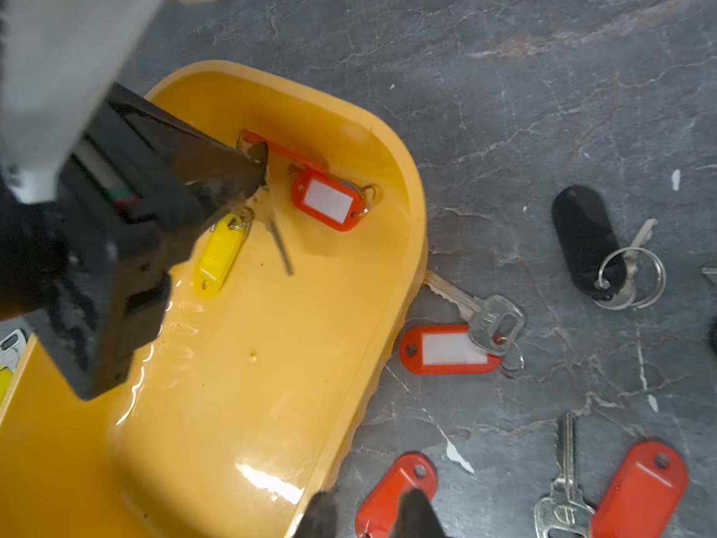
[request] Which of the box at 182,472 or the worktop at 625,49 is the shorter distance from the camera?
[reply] worktop
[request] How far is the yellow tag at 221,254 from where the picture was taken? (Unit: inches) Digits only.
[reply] 9.9
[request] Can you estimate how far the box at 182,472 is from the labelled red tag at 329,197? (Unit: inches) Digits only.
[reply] 6.7
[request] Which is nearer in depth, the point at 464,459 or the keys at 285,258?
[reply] point at 464,459
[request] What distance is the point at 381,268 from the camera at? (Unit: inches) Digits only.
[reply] 8.6
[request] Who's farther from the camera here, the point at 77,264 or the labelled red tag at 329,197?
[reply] labelled red tag at 329,197
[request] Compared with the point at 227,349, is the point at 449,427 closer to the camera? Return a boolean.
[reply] true
